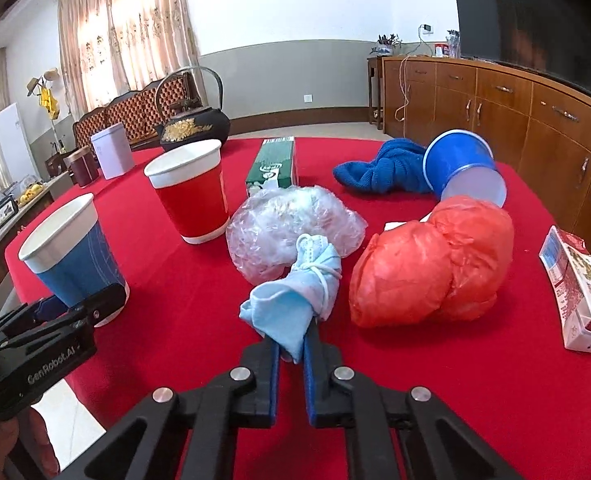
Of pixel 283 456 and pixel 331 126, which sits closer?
pixel 283 456

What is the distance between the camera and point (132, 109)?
6.423ft

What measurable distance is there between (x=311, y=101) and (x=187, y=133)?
2398 mm

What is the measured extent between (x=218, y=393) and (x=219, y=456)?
2.5 cm

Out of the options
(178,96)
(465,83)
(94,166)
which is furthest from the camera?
(178,96)

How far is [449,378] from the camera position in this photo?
101 millimetres

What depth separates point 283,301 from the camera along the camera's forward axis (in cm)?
10.4

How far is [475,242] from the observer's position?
0.331 ft

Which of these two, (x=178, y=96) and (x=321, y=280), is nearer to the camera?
(x=321, y=280)

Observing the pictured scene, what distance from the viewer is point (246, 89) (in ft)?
7.328

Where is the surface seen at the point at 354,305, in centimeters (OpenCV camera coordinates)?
(3.0, 3.3, 12.2)

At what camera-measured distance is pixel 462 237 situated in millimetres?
104

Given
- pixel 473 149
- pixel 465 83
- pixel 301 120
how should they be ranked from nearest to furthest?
pixel 473 149 < pixel 465 83 < pixel 301 120

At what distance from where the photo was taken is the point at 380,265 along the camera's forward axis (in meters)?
0.116

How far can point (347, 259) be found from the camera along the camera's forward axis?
0.184 meters

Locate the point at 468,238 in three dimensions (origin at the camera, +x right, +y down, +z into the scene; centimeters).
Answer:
(8.5, -0.3, 10.3)

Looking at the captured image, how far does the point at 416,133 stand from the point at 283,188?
1861 millimetres

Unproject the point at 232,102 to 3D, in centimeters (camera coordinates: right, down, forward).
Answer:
(-64.5, -145.5, 229.8)

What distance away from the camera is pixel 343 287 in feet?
0.536

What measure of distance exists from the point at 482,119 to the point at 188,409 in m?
1.510

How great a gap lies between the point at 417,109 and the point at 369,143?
1537mm

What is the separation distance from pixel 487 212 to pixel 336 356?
107 mm

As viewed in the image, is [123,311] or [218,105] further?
[218,105]
